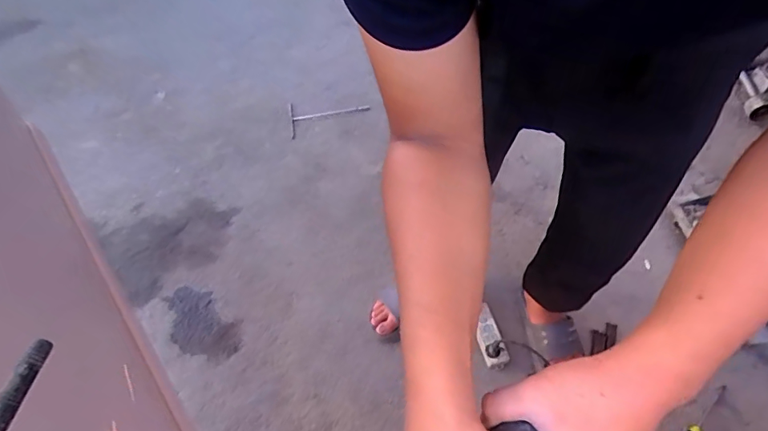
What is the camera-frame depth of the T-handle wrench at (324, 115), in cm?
157.8
